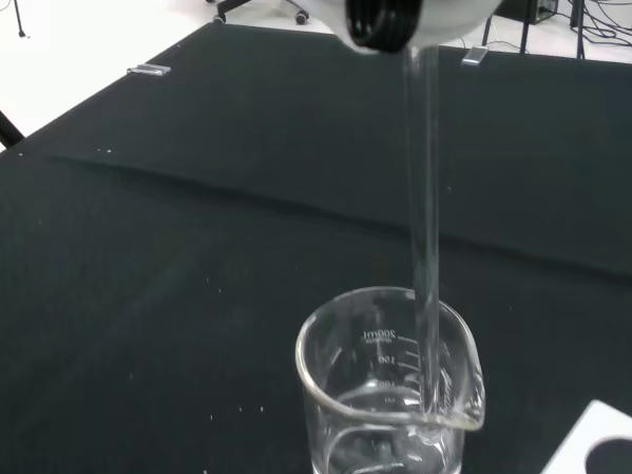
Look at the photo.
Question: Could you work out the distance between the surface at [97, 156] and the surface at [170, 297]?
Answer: 21cm

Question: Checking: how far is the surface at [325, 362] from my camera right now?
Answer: 26cm

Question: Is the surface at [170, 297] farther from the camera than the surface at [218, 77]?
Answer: Nope

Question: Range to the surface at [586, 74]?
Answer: 62cm

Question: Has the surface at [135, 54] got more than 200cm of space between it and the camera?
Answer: Yep

